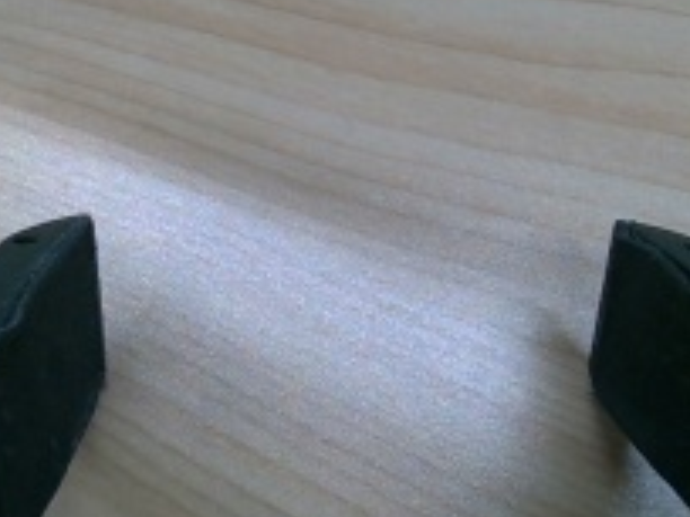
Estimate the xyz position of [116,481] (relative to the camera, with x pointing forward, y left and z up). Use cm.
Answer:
(9.6, 3.0, -3.0)

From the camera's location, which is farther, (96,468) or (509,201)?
(509,201)

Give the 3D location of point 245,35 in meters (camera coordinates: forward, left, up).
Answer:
(0.133, 0.018, 0.041)

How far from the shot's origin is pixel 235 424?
10.1 cm

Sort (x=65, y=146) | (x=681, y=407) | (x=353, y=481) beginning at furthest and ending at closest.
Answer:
(x=65, y=146) → (x=353, y=481) → (x=681, y=407)

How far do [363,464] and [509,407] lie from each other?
2.2 cm

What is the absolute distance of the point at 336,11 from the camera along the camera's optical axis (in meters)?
0.137

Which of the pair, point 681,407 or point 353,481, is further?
point 353,481

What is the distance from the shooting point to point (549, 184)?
0.122m

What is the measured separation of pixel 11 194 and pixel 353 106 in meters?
0.059

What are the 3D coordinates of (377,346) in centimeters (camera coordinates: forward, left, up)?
(10.7, -0.4, -1.3)

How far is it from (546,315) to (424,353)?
0.064 ft

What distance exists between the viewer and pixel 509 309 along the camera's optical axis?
0.367ft

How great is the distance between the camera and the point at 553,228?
4.67 inches

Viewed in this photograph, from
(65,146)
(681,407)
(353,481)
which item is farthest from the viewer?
(65,146)

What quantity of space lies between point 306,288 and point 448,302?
0.021 metres

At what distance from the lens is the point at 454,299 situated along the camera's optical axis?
0.367ft

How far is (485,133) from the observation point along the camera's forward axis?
0.414 feet

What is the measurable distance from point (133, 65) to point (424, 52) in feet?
0.171

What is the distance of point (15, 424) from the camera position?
2.60 inches

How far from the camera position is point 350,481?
0.323 feet
